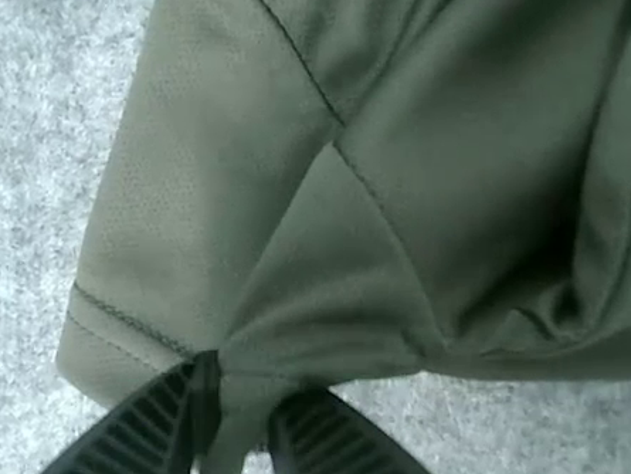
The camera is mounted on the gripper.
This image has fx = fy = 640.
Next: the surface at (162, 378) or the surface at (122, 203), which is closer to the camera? the surface at (162, 378)
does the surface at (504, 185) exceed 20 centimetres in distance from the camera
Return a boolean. false
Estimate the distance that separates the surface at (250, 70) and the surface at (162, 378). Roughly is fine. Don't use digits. seven centimetres
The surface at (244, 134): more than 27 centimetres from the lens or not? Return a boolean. false
